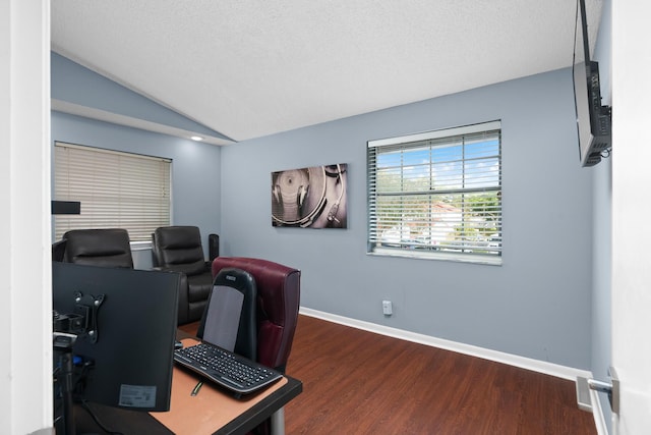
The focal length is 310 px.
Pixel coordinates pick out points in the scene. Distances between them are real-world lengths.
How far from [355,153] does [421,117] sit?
80 cm

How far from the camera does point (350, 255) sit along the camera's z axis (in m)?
3.53

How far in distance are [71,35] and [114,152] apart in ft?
4.94

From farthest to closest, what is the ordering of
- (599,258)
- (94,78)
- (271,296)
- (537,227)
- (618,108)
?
(94,78), (537,227), (599,258), (271,296), (618,108)

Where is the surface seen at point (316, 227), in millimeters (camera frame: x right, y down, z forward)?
(-107, 126, 3770)

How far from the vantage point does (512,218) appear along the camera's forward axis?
8.46ft

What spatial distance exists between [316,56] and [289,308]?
2114mm

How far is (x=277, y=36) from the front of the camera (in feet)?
7.69

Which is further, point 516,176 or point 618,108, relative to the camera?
point 516,176

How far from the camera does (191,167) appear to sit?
4566mm

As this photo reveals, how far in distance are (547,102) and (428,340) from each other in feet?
7.58

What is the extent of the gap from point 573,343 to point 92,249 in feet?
14.9

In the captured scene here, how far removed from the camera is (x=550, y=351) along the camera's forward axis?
94.9 inches

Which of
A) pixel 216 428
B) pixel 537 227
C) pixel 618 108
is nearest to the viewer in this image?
pixel 618 108

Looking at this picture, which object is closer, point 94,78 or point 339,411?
point 339,411

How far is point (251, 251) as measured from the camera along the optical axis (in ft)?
14.7

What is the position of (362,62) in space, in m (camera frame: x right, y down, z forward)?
(0.31, -1.28, 2.53)

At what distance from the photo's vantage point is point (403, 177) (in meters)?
3.22

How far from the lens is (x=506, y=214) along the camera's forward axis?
8.55ft

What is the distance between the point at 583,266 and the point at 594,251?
23 cm

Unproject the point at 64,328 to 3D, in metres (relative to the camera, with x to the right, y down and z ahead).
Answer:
(-0.64, 0.27, 0.74)

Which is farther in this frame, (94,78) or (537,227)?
(94,78)

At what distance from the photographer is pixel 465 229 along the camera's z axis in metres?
2.85
